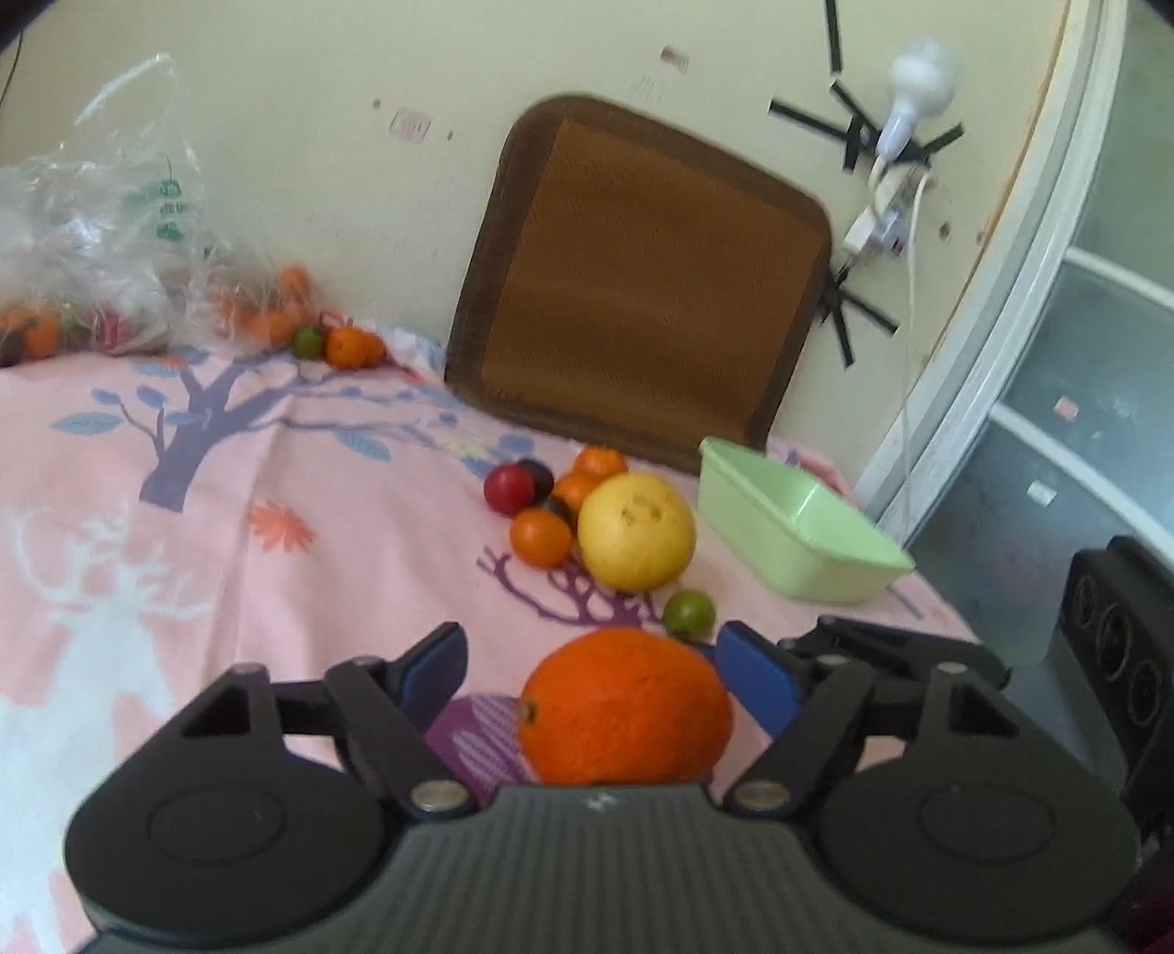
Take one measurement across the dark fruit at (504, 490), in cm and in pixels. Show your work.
Actual size ≈ 2.9 cm
Edges: (486, 502), (530, 476)
Apparent size = sqrt((530 - 486)^2 + (502 - 476)^2) = 51 px
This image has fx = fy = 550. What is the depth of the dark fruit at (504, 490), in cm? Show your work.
Distance = focal length * actual size / apparent size = 550 * 2.9 / 51 = 31.3 cm
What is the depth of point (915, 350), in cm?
69.3
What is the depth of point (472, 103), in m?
0.385
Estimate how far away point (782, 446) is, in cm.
67.1
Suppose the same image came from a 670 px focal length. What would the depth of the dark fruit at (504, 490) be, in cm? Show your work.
Distance = focal length * actual size / apparent size = 670 * 2.9 / 51 = 38.1 cm
